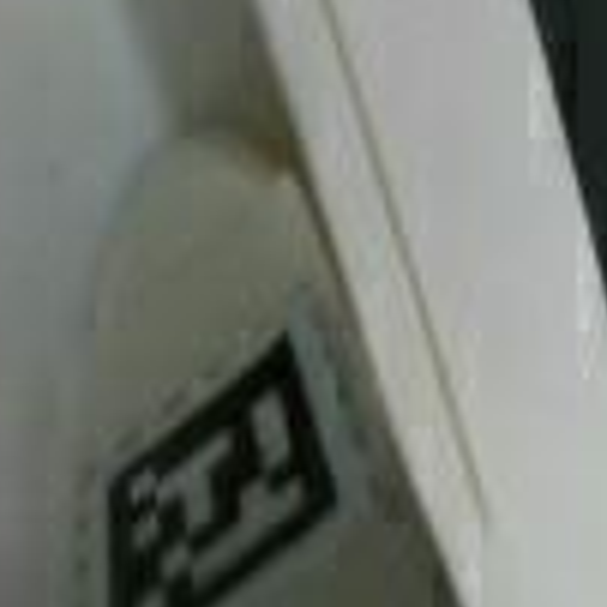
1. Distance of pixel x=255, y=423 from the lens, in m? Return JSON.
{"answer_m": 0.087}
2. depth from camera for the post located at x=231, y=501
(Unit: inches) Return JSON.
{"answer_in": 3.2}
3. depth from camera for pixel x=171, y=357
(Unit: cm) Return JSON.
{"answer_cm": 10.3}
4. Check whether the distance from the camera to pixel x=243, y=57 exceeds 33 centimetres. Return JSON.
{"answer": false}
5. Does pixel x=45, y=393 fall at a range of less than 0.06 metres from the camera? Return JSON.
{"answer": false}
